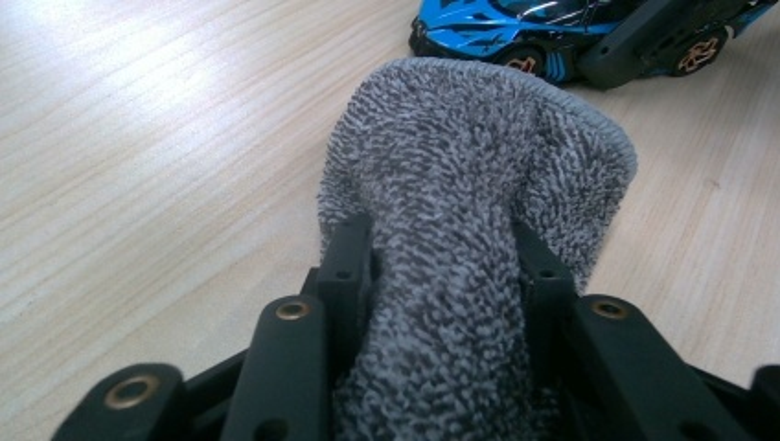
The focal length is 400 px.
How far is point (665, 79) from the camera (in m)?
0.186
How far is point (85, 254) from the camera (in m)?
0.120
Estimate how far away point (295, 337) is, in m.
0.062
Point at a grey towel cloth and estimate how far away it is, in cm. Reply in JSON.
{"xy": [466, 149], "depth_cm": 8.6}
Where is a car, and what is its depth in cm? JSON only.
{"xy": [607, 41], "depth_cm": 15.2}
